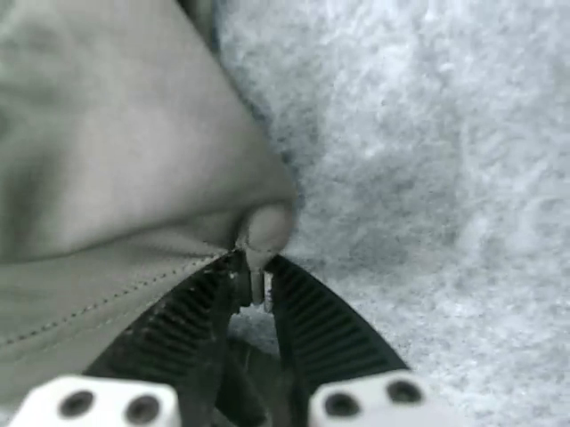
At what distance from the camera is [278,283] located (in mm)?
113

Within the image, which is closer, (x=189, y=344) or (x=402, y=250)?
(x=189, y=344)

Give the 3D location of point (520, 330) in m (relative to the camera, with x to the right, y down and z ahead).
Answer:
(0.079, 0.040, 0.133)

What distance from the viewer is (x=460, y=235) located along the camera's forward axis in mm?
111

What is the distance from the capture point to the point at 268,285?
11.7cm

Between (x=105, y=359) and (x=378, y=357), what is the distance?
0.057 m

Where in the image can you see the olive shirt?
[107, 178]

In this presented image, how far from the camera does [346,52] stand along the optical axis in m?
0.084

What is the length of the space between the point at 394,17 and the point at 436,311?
0.090 m

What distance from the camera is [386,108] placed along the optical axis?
0.091 metres

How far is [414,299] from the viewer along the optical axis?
0.126 m

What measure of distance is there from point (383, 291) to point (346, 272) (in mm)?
14

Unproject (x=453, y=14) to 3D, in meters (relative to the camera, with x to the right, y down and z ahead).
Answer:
(0.034, -0.038, 0.079)

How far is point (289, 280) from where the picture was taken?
0.370 ft

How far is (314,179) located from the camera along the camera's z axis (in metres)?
0.103

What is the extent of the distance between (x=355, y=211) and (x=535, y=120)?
45mm

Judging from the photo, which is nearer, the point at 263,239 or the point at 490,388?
the point at 263,239

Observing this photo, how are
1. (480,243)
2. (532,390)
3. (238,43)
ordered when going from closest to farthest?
(238,43), (480,243), (532,390)
